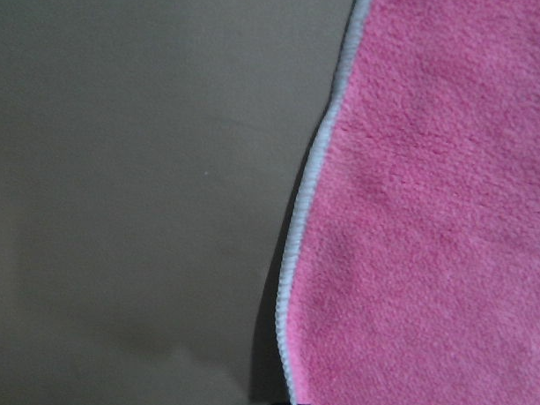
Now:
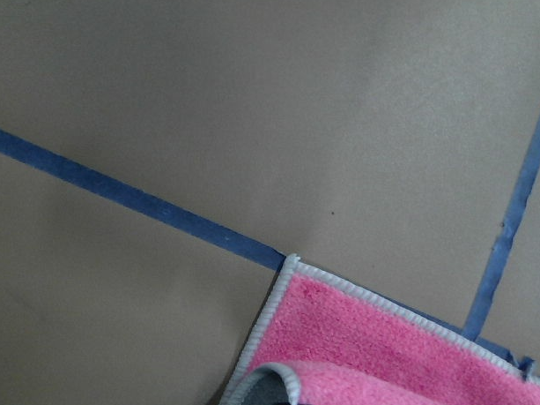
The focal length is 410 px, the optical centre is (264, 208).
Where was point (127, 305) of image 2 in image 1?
out of view
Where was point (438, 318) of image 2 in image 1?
out of view
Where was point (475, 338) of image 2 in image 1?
out of view
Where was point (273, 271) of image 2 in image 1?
out of view
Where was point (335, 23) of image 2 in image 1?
out of view
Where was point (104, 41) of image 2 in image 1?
out of view
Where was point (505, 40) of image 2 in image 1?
out of view
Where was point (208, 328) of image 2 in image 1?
out of view
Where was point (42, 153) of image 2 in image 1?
out of view
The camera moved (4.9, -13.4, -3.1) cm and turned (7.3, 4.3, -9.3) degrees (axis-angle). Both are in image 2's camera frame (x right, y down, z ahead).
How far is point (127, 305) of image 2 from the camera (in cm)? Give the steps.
In image 1: out of view, so can't triangulate
Estimated depth ≈ 19.9 cm
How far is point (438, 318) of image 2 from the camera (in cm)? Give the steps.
In image 1: out of view, so can't triangulate
Estimated depth ≈ 21.5 cm
